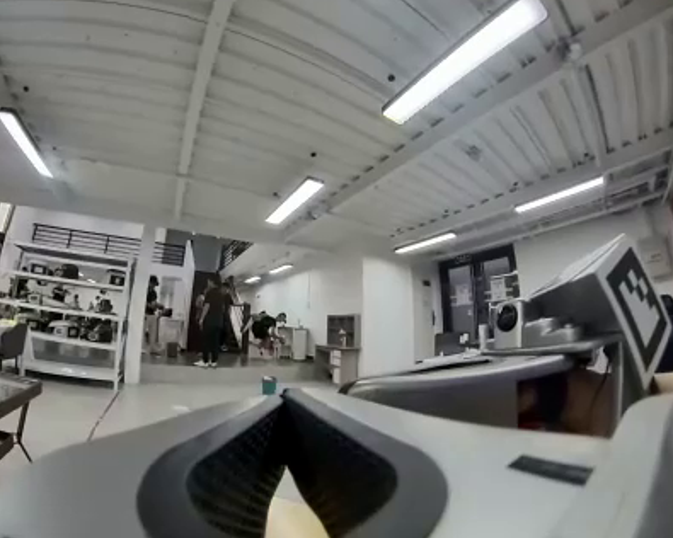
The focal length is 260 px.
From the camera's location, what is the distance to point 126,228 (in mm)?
5659

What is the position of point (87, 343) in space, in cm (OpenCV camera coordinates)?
(-292.8, 93.3, 210.2)

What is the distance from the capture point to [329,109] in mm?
1976

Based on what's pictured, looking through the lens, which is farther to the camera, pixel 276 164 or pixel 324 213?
pixel 324 213

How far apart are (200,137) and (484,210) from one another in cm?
396.3

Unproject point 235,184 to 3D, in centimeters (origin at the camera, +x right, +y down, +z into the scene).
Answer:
(-125.0, -109.9, 300.5)

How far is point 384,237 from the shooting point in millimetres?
5160

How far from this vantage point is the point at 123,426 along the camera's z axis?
147.0cm

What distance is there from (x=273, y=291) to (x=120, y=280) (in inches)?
135.50

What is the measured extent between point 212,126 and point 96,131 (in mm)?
1226

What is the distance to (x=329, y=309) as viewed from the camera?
5060mm

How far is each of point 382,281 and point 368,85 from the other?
143.12 inches

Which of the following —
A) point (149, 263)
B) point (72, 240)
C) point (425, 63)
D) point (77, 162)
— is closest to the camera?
point (425, 63)

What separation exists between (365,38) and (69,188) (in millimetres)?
4159

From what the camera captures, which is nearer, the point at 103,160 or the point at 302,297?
the point at 103,160

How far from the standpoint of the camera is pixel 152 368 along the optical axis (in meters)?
2.880

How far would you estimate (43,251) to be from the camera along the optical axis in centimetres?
202.2

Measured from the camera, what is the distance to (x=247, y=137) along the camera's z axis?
2188mm

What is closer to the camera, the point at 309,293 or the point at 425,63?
the point at 425,63

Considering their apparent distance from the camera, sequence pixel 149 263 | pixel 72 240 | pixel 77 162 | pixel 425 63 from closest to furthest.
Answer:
1. pixel 425 63
2. pixel 77 162
3. pixel 149 263
4. pixel 72 240

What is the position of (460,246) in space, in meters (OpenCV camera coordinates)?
(2.620, -0.473, 5.362)

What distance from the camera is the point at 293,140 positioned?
2.320 metres

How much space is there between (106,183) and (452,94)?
403.3 cm
